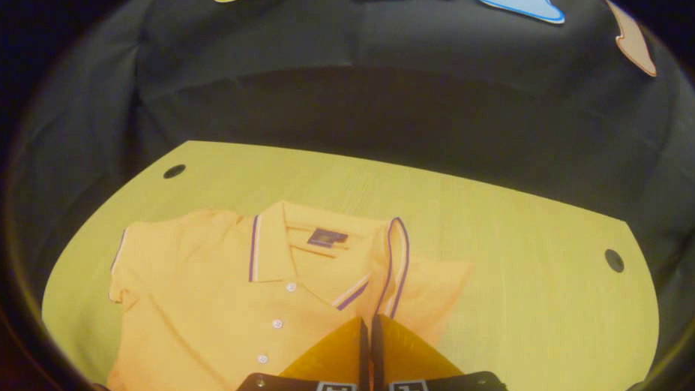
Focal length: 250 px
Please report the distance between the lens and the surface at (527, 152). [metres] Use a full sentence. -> From where the picture was taken, the surface at (527, 152) is about 0.333 m away.
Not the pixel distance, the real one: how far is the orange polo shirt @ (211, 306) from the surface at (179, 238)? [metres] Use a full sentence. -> Between the orange polo shirt @ (211, 306) and the surface at (179, 238), the distance is 0.130 m.
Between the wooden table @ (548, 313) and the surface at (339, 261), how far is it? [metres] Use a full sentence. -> The wooden table @ (548, 313) lies at a distance from the surface at (339, 261) of about 0.256 m.
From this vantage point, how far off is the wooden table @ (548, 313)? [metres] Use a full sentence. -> The distance from the camera to the wooden table @ (548, 313) is 0.166 m.
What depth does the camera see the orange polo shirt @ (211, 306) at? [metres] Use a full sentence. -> The depth of the orange polo shirt @ (211, 306) is 0.194 m.
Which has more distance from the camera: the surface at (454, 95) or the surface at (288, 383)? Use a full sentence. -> As for the surface at (288, 383) and the surface at (454, 95), the farther away is the surface at (454, 95).
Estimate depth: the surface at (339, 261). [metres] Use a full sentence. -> The camera is separated from the surface at (339, 261) by 0.249 m.
